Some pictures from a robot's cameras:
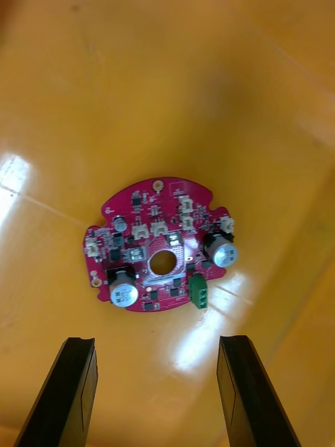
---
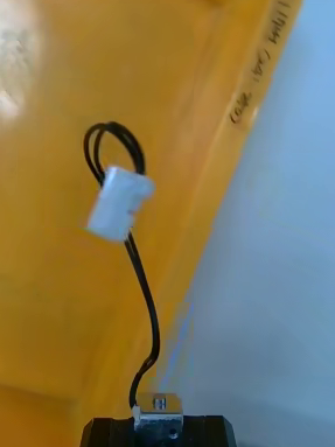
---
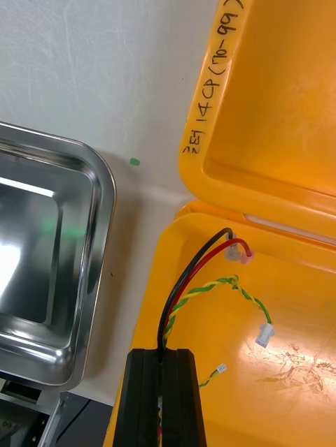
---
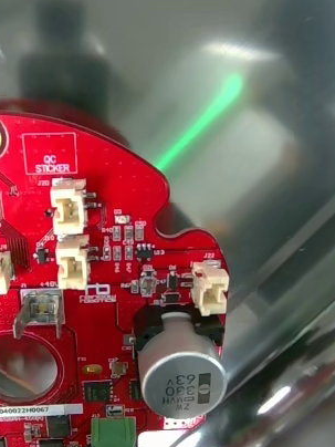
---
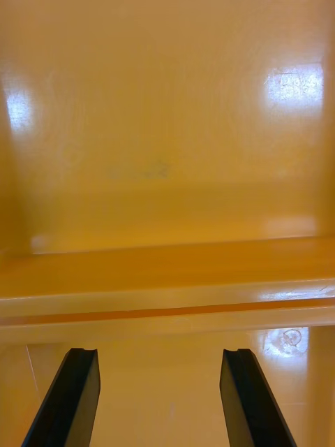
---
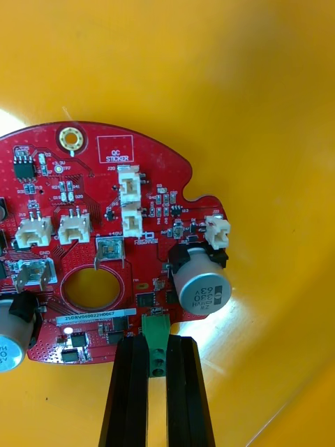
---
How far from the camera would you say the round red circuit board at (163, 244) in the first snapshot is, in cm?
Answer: ~16.6 cm
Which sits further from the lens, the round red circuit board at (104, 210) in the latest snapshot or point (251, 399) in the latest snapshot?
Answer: point (251, 399) in the latest snapshot
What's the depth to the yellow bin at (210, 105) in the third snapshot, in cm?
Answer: ~15.0 cm
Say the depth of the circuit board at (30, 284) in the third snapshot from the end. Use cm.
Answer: ~9.1 cm
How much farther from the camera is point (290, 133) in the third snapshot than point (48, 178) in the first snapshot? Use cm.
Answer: 5.3 cm
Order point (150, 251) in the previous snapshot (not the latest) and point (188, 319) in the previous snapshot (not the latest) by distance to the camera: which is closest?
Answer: point (188, 319) in the previous snapshot (not the latest)
